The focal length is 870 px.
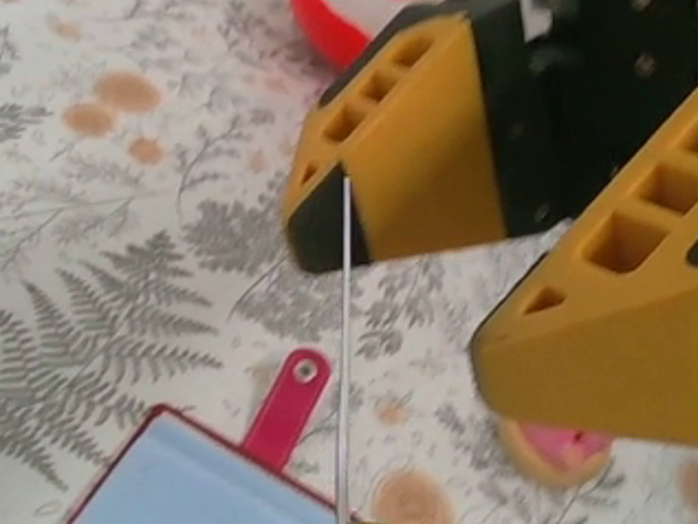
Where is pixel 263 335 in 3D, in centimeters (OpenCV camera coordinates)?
(-4.3, 3.7, 43.1)

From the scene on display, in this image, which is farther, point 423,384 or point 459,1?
point 423,384

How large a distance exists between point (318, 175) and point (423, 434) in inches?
10.48

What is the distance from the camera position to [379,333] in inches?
18.20

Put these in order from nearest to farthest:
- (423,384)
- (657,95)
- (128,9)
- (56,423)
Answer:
1. (657,95)
2. (56,423)
3. (423,384)
4. (128,9)

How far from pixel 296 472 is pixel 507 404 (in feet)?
0.850

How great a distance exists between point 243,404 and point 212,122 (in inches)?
8.24

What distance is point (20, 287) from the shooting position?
1.304ft

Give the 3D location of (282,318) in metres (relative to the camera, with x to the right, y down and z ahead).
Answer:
(-0.034, 0.029, 0.445)

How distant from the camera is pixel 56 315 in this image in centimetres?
39.4

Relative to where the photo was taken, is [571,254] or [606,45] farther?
[606,45]

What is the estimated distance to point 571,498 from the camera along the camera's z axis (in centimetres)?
42.9

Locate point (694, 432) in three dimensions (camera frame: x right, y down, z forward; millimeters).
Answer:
(53, 26, 134)

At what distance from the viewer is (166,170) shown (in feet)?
1.610

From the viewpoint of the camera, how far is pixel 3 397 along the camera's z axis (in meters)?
0.356

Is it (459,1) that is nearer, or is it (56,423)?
(459,1)

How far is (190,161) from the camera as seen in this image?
50.4cm

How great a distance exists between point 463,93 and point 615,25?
3.5 cm

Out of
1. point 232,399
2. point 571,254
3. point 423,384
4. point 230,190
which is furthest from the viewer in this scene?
point 230,190

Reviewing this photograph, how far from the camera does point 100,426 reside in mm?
364

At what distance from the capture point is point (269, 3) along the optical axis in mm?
672

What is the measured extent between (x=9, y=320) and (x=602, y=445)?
0.935ft
